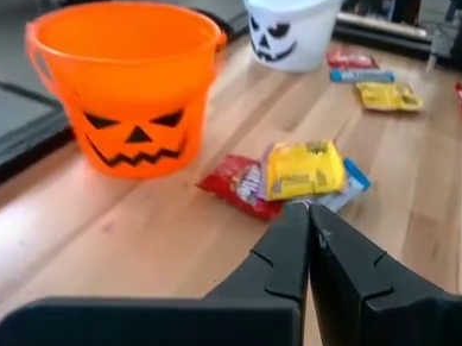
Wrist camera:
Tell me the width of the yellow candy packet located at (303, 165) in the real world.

Around 7.0 cm.

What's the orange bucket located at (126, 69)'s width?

Around 12.0 cm.

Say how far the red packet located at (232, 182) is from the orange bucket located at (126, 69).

Around 12.3 cm.

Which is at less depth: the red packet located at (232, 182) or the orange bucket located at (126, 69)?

The orange bucket.

